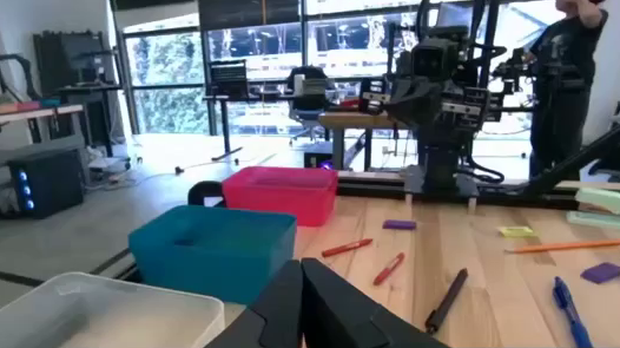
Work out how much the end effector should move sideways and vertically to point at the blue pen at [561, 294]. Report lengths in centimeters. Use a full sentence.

Along its own axes, the gripper should go toward the blue pen at [561, 294] by 30.6 cm to the right and 16.7 cm down.

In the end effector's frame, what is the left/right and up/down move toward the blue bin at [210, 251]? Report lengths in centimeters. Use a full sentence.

The alignment correction needed for the blue bin at [210, 251] in the gripper's own frame is 6.8 cm to the left and 12.7 cm down.

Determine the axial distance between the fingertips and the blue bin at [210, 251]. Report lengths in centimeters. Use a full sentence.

Projected onto the approach axis, the distance from the fingertips to the blue bin at [210, 251] comes to 27.2 cm.

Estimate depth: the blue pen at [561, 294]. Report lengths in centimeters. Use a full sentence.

Seen from the camera, the blue pen at [561, 294] lies at a depth of 40.2 cm.

